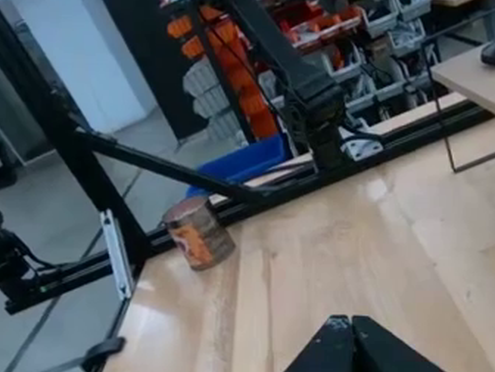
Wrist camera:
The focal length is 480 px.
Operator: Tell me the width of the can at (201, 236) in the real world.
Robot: About 6.9 centimeters
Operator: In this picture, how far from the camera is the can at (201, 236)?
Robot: About 69.0 centimeters
